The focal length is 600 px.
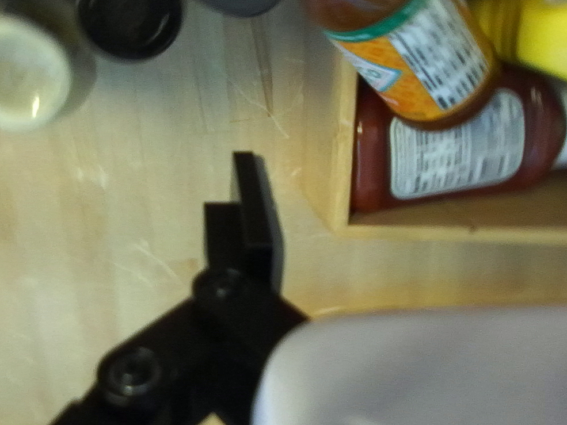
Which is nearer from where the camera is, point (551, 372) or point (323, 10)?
point (551, 372)

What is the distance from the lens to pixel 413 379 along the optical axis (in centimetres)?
8.6

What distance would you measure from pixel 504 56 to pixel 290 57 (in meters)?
0.12

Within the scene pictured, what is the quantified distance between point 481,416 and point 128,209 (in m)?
0.33

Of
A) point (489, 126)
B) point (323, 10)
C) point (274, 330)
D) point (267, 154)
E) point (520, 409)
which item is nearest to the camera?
point (520, 409)

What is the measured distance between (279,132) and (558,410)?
1.051 ft

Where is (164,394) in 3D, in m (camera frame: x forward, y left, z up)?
(0.104, 0.021, -0.031)

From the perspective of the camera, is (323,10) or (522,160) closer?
(323,10)

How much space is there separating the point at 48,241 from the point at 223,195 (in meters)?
0.12

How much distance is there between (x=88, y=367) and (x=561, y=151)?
336 mm

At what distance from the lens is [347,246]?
441 millimetres

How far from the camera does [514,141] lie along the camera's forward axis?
1.191 ft

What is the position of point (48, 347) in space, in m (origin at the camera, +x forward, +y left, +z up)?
(0.410, 0.164, -0.095)

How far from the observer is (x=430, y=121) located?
307 millimetres

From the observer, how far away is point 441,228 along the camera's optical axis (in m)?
0.36

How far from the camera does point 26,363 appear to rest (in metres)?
0.41

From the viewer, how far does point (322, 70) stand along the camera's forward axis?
351 mm

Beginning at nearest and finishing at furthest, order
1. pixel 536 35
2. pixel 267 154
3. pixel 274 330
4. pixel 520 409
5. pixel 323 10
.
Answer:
pixel 520 409
pixel 274 330
pixel 323 10
pixel 536 35
pixel 267 154

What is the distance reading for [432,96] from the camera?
287 millimetres

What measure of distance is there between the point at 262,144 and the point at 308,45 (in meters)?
0.07

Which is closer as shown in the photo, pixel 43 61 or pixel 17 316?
pixel 43 61

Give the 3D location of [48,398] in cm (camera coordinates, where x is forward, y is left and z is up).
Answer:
(42.9, 17.0, -13.5)

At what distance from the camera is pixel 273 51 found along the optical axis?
36.5 cm
